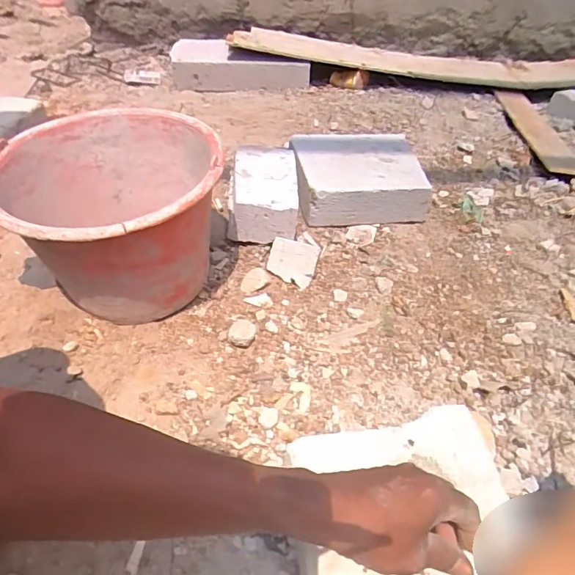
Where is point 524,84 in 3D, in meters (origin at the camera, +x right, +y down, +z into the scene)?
(0.614, -0.527, 1.161)

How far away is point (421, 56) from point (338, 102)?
34.5 cm

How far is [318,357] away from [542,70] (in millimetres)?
1097

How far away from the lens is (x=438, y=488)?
1.064 ft

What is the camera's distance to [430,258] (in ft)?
2.437

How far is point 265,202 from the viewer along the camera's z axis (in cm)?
68.6

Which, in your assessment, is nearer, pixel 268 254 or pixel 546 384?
pixel 546 384

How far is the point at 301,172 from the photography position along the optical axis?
30.93 inches

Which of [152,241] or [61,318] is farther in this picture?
[61,318]

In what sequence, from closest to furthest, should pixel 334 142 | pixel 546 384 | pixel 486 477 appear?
pixel 486 477
pixel 546 384
pixel 334 142

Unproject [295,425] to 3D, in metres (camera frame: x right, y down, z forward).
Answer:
(0.009, 0.165, 0.533)

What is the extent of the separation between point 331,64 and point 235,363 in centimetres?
91.5

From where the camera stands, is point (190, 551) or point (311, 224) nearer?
point (190, 551)

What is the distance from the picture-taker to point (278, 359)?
59.3 centimetres

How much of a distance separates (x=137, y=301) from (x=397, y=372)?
13.68 inches

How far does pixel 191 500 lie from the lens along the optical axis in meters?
0.287

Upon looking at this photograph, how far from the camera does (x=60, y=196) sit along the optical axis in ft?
2.116

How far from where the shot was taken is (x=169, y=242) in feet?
1.666

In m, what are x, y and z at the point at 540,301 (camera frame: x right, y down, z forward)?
(0.382, 0.020, 0.675)

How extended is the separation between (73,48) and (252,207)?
1074 mm

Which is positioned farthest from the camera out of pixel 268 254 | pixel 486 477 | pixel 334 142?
pixel 334 142

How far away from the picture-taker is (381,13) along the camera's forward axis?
47.48 inches

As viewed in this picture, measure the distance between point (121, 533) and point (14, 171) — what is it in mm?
473
